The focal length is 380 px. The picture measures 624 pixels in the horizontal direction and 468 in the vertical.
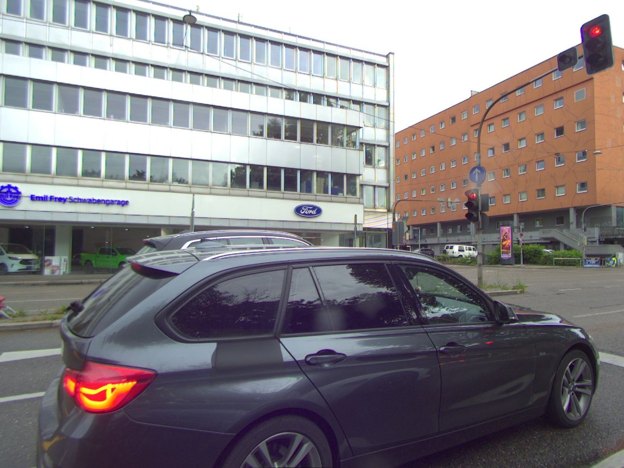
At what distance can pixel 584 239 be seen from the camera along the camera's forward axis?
165 feet

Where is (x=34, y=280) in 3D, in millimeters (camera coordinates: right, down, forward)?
(-13028, 2102, 17516)

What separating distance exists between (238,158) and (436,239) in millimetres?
58265

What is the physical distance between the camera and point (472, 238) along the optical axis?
6754cm

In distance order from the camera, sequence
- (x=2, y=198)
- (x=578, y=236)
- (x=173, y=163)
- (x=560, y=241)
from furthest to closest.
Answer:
1. (x=560, y=241)
2. (x=578, y=236)
3. (x=173, y=163)
4. (x=2, y=198)

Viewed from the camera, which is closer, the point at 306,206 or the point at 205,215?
the point at 205,215

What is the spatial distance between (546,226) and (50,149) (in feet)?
184

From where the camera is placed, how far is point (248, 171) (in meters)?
26.0

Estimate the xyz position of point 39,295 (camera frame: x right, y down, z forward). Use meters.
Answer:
(-8.06, 1.74, 11.03)

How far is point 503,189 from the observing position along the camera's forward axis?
62380 millimetres

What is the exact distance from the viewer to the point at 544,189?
56133 millimetres

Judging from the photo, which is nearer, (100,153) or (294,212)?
(100,153)

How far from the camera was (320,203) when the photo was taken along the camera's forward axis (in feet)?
90.8

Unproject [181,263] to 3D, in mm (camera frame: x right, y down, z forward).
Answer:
(-685, 150, 1990)

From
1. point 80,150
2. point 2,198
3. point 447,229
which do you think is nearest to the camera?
point 2,198

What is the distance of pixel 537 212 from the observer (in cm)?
6047

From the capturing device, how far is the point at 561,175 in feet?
177

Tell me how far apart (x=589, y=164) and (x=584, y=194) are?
3627 mm

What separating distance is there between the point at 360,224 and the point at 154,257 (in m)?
27.3

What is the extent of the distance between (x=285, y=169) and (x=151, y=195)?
1090 centimetres

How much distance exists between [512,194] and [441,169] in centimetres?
1657

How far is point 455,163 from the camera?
71.8 m

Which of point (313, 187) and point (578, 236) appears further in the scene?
point (578, 236)
